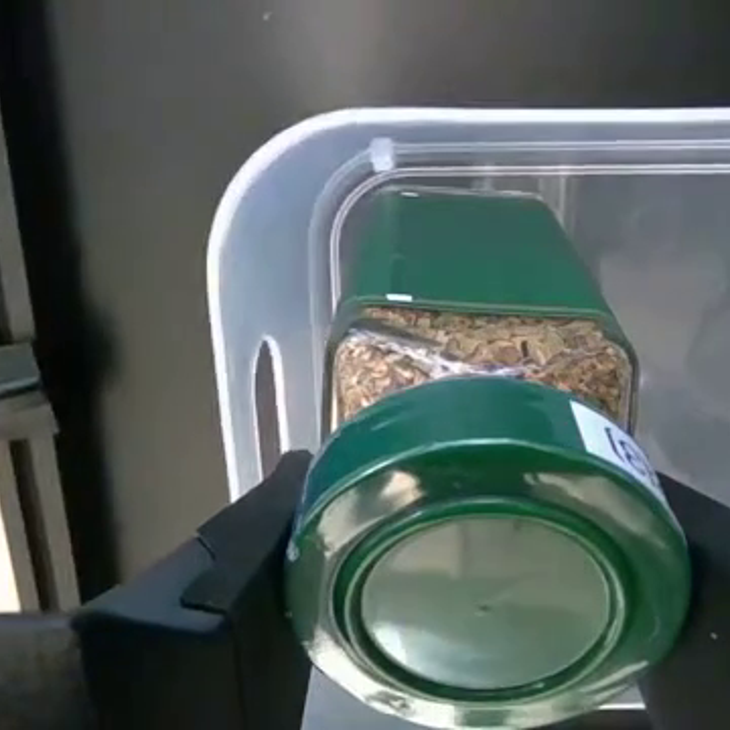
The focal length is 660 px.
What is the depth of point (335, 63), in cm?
17.1
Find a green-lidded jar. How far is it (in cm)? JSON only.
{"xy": [483, 477], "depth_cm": 6.6}
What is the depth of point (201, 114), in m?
0.175
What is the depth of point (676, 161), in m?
0.177
